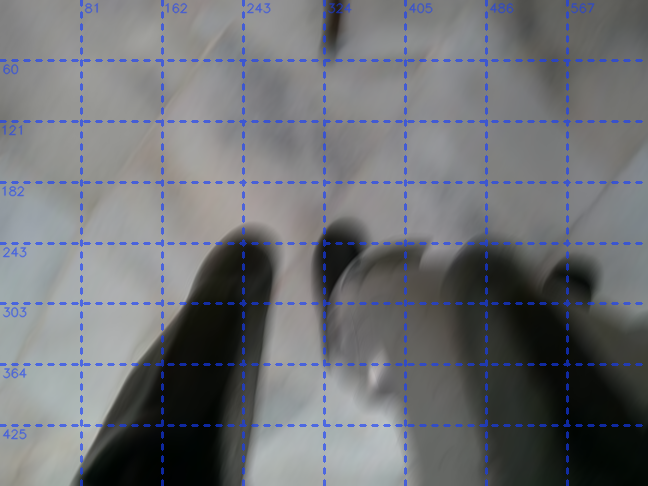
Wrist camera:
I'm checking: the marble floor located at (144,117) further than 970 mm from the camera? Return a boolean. False
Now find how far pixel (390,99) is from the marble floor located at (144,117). Approx. 346 mm
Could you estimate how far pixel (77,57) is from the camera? Approx. 612 mm
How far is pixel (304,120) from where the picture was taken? Approx. 611 mm
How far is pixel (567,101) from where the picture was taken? Approx. 607 mm
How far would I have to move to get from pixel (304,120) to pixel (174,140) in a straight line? Approx. 183 mm
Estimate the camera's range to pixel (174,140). Approx. 615 mm
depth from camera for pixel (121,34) Approx. 609 mm
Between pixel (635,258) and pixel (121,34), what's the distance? Approx. 792 mm
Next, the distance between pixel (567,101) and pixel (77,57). Approx. 688 mm
